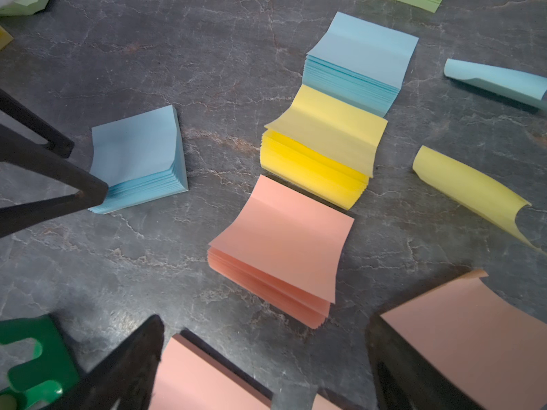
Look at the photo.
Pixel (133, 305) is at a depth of 169 millimetres.
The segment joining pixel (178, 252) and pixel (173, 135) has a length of 91 millimetres.
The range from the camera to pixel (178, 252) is 178 millimetres.
